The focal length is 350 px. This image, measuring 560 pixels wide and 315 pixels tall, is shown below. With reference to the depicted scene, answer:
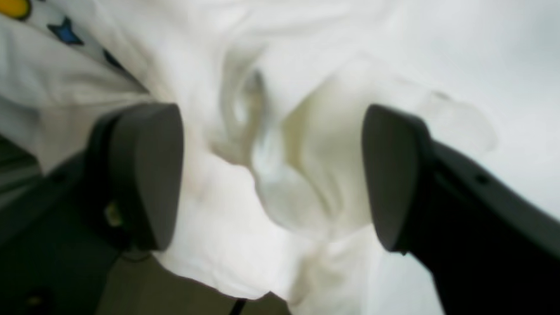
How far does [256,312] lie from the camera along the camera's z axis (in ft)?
3.728

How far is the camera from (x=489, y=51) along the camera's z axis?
0.198 meters

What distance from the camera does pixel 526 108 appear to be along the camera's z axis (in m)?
0.200

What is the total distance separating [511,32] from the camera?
0.638ft

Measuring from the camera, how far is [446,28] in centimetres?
19.8

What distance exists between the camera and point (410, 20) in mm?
199

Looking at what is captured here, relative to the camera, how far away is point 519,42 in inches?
7.68

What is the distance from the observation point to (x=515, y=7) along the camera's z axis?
0.191 meters

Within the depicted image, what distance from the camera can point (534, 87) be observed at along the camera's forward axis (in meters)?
0.198
